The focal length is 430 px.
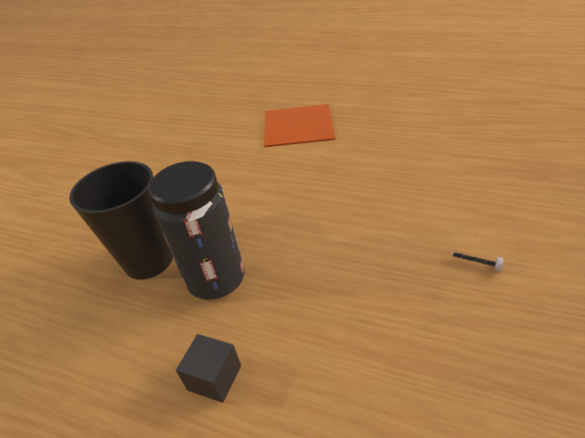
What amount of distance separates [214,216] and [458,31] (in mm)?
712

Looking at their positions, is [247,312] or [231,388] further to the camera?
[247,312]

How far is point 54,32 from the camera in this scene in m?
1.114

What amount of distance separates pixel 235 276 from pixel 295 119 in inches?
12.54

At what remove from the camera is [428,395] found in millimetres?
331

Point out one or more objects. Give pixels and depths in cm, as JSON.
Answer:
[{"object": "cube", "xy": [209, 368], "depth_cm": 33.0}, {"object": "bolt", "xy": [484, 261], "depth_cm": 40.8}, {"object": "tile", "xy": [298, 125], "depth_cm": 63.8}, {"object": "jar", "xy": [197, 228], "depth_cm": 35.3}]

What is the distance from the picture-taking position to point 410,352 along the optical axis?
1.175 feet

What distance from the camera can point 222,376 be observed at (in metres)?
0.334

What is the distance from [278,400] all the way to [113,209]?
20.9 cm

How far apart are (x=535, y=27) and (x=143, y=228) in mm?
806

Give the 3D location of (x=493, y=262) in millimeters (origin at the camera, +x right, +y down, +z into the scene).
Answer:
(187, 40, 406)

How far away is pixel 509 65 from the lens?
71.2cm

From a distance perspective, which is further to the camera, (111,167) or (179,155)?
(179,155)

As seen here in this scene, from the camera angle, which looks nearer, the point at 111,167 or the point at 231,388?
the point at 231,388

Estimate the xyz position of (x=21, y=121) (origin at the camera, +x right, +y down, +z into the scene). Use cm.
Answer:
(-46.9, -16.9, 75.3)

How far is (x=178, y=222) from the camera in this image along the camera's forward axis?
34.6cm

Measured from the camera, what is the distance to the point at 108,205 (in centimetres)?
44.1

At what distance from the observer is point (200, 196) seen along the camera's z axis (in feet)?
1.116
